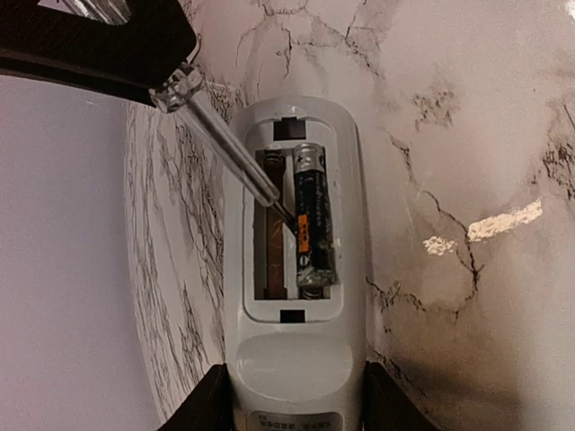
> is pixel (235, 324) further away than 4 cm from cam
yes
> Tell me the distance from the viewpoint to pixel (484, 128).
Close to 7.0 cm.
> Can you tell how far pixel (386, 415) is from the camera?
About 6.4 cm from the camera.
> When you look at this picture and think about how far things are from the camera, which would you say is nearer, pixel (342, 72) or pixel (350, 416)?
Pixel (350, 416) is the nearer one.
> How much distance lies between pixel (342, 72) and pixel (447, 153), point to point?
5.6 cm or so.
> Depth of pixel (447, 153) from the viewer?
I'd say 8.0 cm.
> How far away from the viewer does pixel (279, 401) sit?
It's 7.5 cm away.
